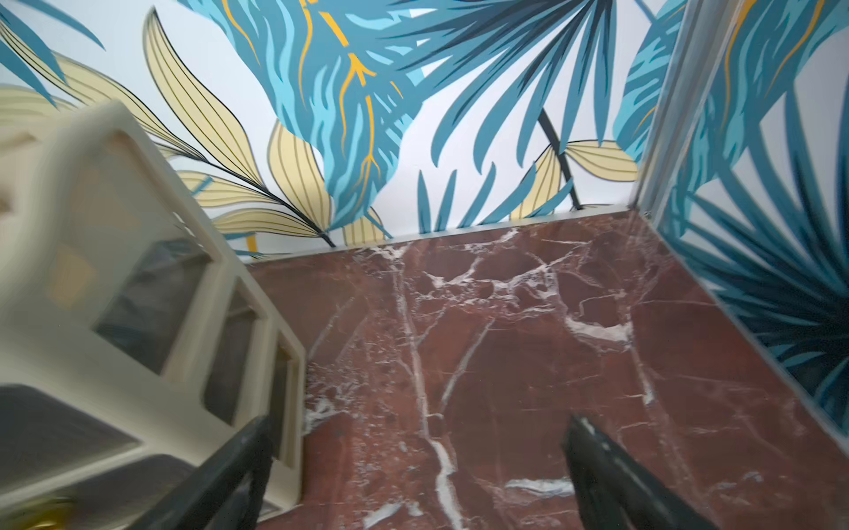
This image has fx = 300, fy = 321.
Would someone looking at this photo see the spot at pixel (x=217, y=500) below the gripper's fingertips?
yes

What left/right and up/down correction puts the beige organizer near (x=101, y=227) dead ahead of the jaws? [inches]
left 6.9, up 1.2

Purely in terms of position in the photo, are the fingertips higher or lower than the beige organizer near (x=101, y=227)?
lower

